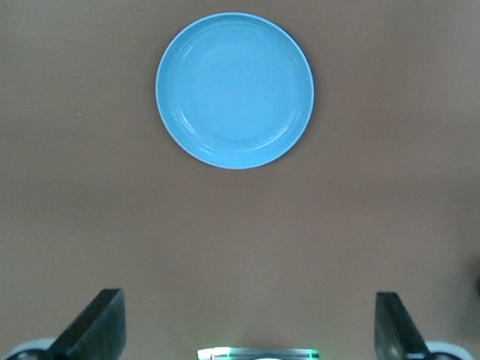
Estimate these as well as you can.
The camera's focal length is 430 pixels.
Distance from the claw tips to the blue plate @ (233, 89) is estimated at 0.419m.
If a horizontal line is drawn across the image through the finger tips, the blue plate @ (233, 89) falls above it.
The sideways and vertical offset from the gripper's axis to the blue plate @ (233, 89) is 0.049m left and 0.088m up.
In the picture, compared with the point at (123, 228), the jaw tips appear lower.
